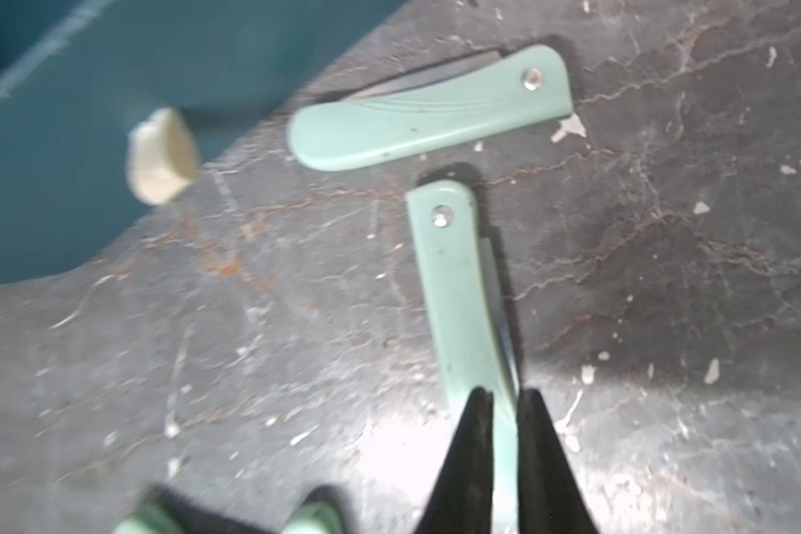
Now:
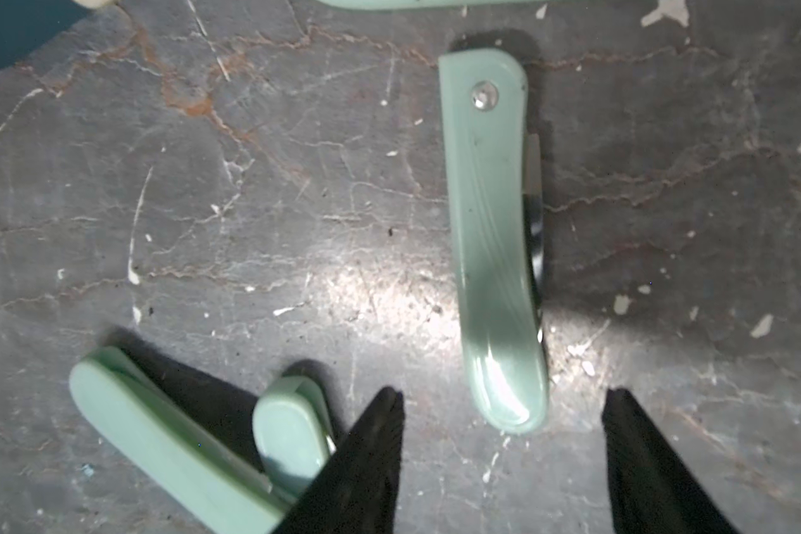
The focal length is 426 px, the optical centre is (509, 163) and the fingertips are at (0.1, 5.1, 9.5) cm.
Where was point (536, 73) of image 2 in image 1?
[481, 192]
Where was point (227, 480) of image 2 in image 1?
out of view
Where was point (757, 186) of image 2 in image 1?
[671, 247]
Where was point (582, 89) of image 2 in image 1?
[519, 197]
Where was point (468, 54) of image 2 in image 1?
[426, 187]
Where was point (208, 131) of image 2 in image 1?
[237, 285]
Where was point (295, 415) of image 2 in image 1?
out of view
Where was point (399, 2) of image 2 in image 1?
[373, 160]
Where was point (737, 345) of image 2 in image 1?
[697, 394]
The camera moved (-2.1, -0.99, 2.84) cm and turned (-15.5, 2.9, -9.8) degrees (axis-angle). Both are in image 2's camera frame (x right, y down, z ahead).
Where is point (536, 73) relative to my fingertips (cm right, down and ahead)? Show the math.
Same point in image 1: (481, 192)
Lens distortion: small
Corrected for the turn = (481, 192) rotated by (15.5, -2.9, 9.8) degrees = (464, 69)
Disparity in x = 464 - 536 = -72 px
Pixels from centre = 464 - 509 = -45 px
Depth = (focal length × move right - pixels from centre × move ahead) / disparity = (426 × (-2.1) - (-45) × 2.84) / (-72) = (-894.6 - (-127.8)) / (-72) = -766.8 / (-72) = 10.6 cm
Right of the camera ≈ 0.7 cm
Down from the camera ≈ -2.1 cm
From the fingertips = (right, down, depth) - fingertips = (0.7, -2.1, 10.6) - (0.1, 5.1, 9.5) = (0.6, -7.2, 1.1) cm
Would closing now pinch that exact spot? no
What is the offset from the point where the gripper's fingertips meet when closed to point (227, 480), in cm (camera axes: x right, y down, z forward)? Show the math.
Same point in image 1: out of view, so can't triangulate
Depth ≈ 13.0 cm
Right of the camera ≈ -8.6 cm
Down from the camera ≈ 9.0 cm
From the fingertips = (right, down, depth) - fingertips = (-8.6, 9.0, 13.0) - (0.1, 5.1, 9.5) = (-8.7, 3.9, 3.5) cm
Would closing now pinch that exact spot? no
